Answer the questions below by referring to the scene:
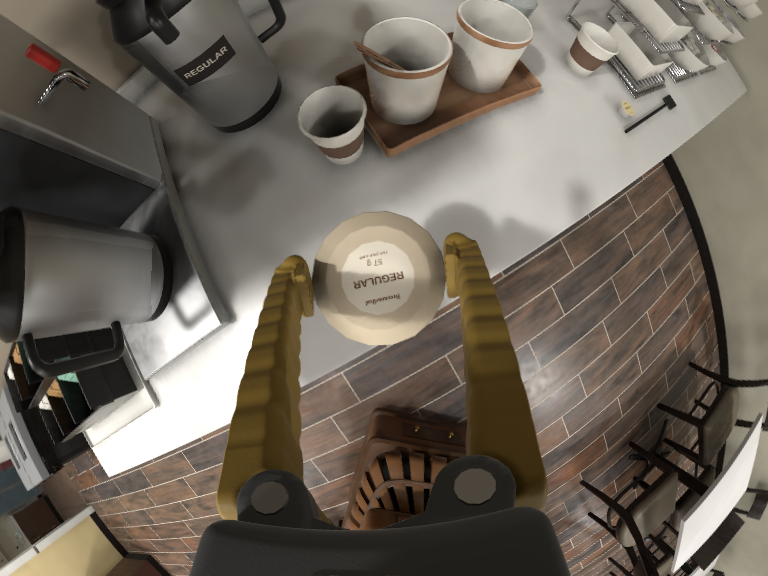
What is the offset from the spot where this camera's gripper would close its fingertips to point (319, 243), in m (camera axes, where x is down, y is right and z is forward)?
(-0.048, -0.087, 0.180)

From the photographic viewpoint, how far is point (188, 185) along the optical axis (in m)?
0.419

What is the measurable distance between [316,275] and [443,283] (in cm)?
10.0

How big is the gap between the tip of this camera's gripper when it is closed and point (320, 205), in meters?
0.225

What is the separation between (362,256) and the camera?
0.222 meters

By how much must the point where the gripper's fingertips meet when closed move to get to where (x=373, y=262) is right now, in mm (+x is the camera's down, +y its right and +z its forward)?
(-4, -2, -11)

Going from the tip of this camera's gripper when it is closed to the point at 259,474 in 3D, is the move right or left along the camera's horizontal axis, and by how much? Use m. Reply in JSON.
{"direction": "left", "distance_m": 0.025}

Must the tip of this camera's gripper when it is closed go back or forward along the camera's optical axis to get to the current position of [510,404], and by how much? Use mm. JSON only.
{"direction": "back", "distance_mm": 160}

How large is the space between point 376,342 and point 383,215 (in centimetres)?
10.0

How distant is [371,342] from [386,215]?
10.0 centimetres

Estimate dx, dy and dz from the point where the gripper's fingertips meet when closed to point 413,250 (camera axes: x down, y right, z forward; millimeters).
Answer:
(-13, 28, -12)

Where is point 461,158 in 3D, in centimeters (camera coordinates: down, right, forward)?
(-19.5, 11.7, 40.7)

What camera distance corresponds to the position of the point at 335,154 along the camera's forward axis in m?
0.363

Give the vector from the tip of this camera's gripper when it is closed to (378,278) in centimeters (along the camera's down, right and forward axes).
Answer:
(0.8, 0.1, -1.1)

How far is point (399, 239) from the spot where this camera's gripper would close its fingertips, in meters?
0.030

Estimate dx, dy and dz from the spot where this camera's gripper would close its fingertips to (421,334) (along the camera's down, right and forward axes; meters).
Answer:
(0.219, 0.170, 1.046)

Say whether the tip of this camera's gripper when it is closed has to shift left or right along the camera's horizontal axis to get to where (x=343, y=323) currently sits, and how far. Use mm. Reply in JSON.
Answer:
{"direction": "left", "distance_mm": 26}

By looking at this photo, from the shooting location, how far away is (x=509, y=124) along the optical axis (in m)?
0.404

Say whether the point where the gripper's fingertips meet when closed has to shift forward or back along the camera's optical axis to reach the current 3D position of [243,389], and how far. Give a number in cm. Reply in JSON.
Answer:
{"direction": "back", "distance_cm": 13.9}

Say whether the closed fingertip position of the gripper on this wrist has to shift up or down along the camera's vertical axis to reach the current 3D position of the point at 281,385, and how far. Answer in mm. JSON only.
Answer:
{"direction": "down", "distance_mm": 51}
